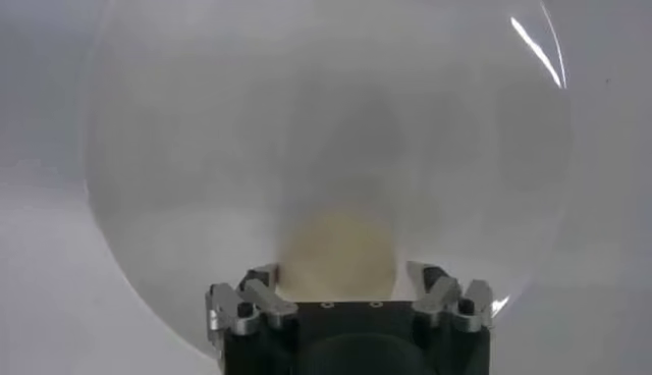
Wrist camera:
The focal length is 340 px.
In camera coordinates, the point at <623, 128> has a depth of 0.264 m.
The camera is separated from the point at <174, 120> by 0.208 m.
The camera sees the point at <71, 62> at a depth of 0.206 m.
The point at <279, 60> is at a depth of 0.217 m.
The point at <324, 146> appears at a camera distance of 0.231 m.
Looking through the camera, the point at <136, 121> is about 0.200 m away.
The estimated depth of the point at <249, 168> from the camera is 0.224 m.
